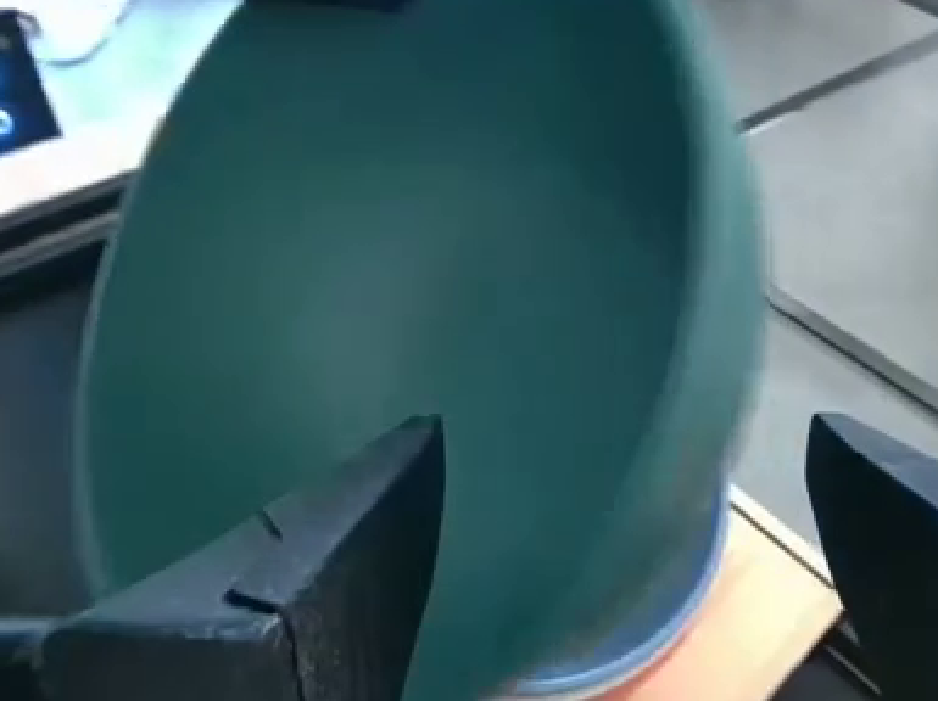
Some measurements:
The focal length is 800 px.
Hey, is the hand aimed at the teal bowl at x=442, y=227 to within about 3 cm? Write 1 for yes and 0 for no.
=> 0
